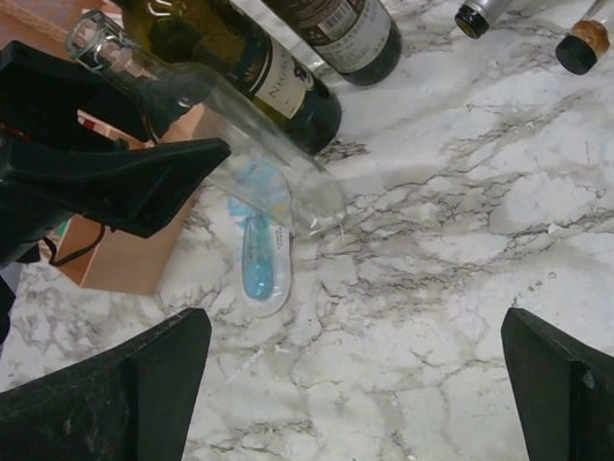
Suppose the dark cap seen at (x=577, y=57) gets packed so it sits right over the wine bottle seen at (x=330, y=6). In the photo, does the dark cap seen at (x=577, y=57) move right or left?
A: right
B: left
B
Which way should the wrist shift in the image, right or left, to go from hovering above the dark cap seen at (x=577, y=57) to hovering above the wine bottle seen at (x=330, y=6)?
A: right
B: left
B
